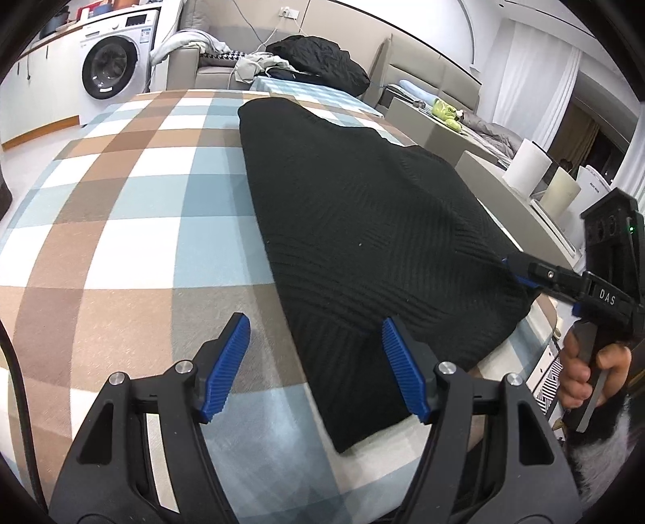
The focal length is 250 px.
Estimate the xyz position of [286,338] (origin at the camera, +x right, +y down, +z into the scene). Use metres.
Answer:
(-0.018, 0.049, 0.146)

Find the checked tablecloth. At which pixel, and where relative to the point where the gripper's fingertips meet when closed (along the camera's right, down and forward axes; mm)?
(121, 226), offset (-161, -61, 30)

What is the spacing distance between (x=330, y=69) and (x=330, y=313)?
1.962 meters

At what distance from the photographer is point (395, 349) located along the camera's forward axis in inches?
3.99

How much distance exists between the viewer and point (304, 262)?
6.48 inches

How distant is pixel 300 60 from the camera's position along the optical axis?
1.376 meters

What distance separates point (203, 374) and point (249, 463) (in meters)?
0.065

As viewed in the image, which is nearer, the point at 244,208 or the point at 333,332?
the point at 333,332

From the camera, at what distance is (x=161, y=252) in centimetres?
15.9

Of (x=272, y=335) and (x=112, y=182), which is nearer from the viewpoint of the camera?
(x=272, y=335)

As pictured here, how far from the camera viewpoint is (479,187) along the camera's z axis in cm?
50.9

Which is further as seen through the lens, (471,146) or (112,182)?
(471,146)

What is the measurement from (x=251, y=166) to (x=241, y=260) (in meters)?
0.110

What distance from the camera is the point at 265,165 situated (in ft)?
0.748

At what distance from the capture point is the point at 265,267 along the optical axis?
17.9 centimetres

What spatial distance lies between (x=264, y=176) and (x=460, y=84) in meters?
4.011

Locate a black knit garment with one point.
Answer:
(363, 226)

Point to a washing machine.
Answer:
(109,69)

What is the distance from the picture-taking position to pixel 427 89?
2526 mm

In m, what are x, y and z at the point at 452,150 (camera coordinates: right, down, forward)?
(0.572, -0.448, 0.860)
